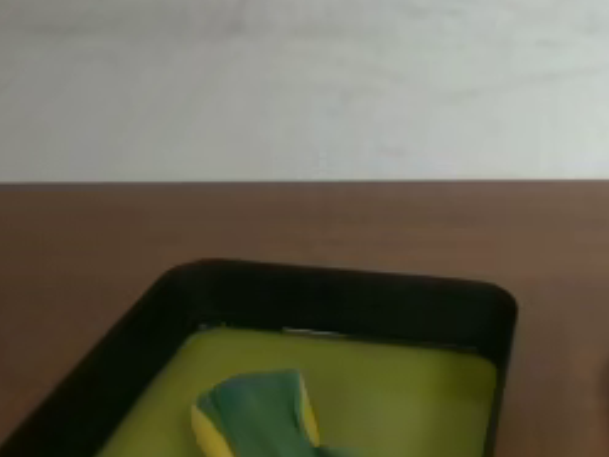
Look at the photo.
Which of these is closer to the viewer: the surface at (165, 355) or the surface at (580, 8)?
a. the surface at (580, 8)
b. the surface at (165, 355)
b
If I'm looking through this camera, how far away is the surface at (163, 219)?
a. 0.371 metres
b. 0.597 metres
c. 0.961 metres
b
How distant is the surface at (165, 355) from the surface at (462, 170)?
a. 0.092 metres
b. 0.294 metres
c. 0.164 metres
b
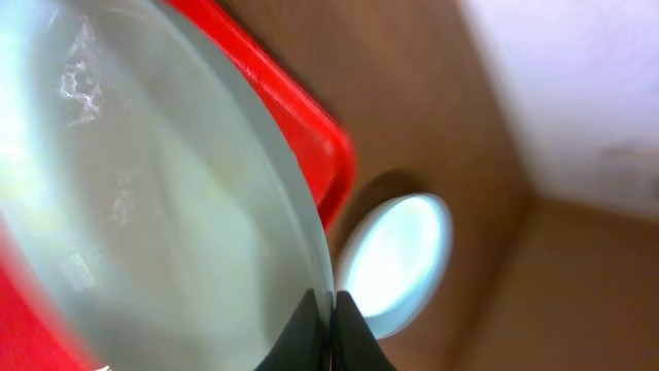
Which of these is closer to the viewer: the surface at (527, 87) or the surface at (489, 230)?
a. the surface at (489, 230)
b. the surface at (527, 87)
b
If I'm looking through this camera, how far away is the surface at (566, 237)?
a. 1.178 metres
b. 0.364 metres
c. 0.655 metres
c
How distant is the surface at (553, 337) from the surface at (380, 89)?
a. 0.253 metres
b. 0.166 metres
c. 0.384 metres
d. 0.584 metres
d
